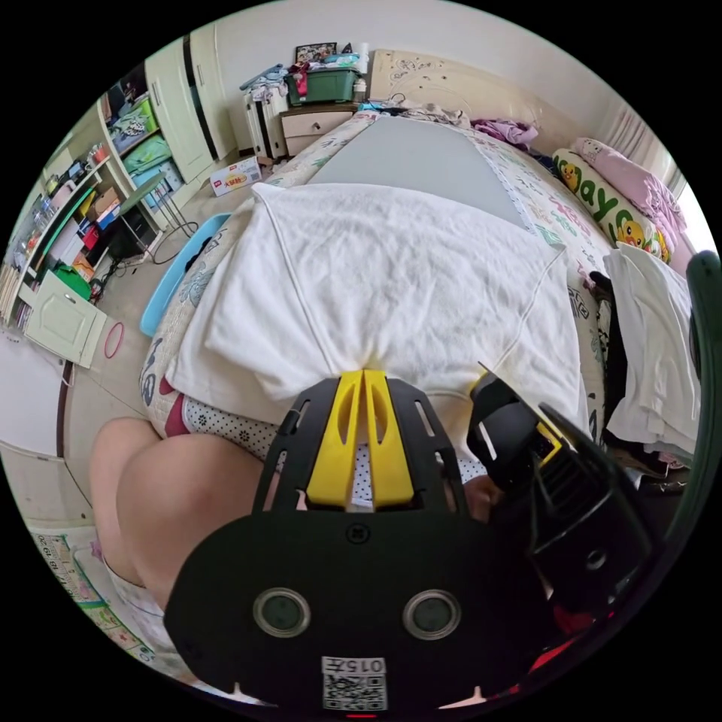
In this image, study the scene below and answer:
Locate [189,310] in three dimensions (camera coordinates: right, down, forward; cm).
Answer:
(-24.4, -8.0, 23.1)

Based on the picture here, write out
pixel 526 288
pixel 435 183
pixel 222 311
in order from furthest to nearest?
pixel 435 183 > pixel 526 288 > pixel 222 311

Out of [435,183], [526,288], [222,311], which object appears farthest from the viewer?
[435,183]

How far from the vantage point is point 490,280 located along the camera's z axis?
22.5 cm

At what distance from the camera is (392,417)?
0.090 meters

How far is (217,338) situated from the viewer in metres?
0.174

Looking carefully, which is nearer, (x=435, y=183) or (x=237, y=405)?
(x=237, y=405)

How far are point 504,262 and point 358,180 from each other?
1.067ft

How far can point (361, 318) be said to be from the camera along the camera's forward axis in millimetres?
207

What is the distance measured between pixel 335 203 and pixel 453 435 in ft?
1.124

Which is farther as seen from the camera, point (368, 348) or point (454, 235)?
point (454, 235)

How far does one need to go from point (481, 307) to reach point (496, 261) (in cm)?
9.6

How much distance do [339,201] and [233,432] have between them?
13.29 inches

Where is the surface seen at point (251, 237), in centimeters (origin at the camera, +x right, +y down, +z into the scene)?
(-15.5, -18.2, 23.7)

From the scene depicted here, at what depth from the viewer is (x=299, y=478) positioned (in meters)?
0.064

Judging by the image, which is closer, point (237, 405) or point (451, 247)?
point (237, 405)

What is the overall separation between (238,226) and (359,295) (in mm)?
306

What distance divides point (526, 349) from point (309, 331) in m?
0.245

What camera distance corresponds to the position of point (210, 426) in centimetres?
18.5

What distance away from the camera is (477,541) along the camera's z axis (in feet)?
0.132

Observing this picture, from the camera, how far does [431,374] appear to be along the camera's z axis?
19.4cm

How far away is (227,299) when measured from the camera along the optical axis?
192 mm

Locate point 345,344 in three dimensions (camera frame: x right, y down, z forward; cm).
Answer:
(-1.6, -2.2, 19.8)
